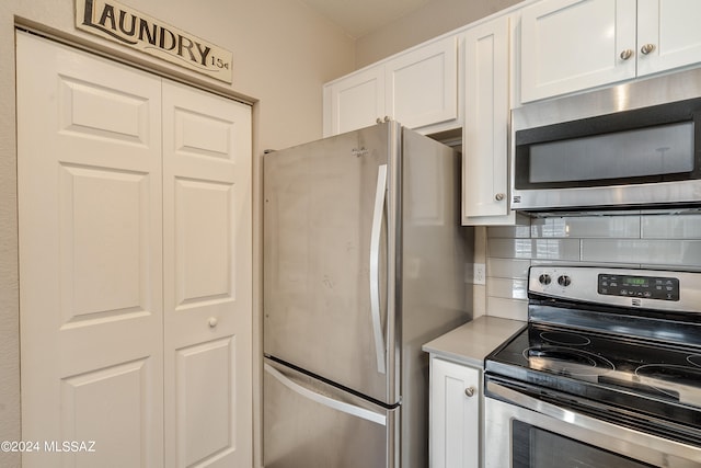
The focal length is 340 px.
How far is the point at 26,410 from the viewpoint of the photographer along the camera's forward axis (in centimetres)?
116

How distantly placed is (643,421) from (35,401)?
190cm

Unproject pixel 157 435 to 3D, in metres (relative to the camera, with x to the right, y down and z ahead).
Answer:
(-0.84, 0.87, 1.47)

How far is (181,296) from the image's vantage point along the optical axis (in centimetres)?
155

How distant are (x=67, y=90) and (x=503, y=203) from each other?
1746mm

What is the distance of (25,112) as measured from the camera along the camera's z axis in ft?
3.78

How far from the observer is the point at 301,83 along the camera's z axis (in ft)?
6.59

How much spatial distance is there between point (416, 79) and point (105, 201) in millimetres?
1487

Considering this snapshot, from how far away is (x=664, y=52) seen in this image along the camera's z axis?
1113 mm

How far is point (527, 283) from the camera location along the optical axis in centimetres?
166

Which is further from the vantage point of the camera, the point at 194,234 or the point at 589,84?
the point at 194,234

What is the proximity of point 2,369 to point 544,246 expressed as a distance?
217cm

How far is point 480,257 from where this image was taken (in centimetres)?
183

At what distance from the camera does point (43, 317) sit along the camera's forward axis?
46.8 inches

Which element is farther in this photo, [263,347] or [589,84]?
[263,347]

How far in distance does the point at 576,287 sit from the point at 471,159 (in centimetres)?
71

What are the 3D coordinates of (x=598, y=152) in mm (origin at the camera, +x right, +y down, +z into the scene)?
(881, -288, 1205)

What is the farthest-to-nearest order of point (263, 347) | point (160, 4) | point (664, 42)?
point (263, 347)
point (160, 4)
point (664, 42)

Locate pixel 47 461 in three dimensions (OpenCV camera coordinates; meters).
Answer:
(-1.07, 0.81, 1.20)

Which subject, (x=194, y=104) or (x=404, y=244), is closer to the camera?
(x=404, y=244)

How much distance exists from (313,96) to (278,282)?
3.77 feet

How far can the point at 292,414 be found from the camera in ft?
5.36

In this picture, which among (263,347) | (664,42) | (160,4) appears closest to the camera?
(664,42)
